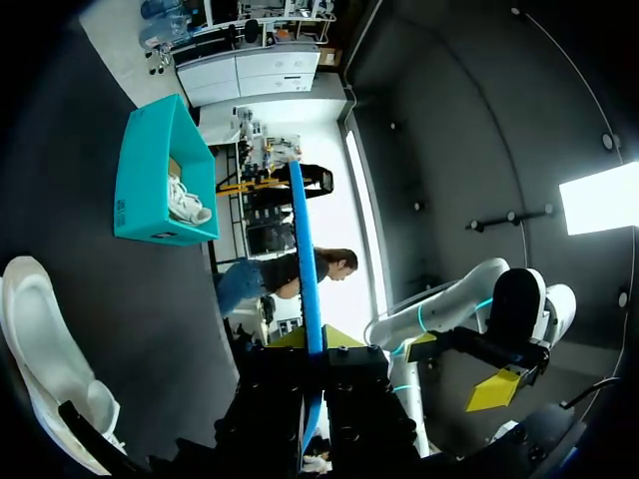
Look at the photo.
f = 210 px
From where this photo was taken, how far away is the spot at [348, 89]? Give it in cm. 288.2
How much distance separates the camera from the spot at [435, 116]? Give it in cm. 209.7
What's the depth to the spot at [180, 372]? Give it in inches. 15.0
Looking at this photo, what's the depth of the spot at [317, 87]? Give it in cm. 274.7
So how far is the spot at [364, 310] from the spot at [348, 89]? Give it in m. 3.797
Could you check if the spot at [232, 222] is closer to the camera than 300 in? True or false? True.
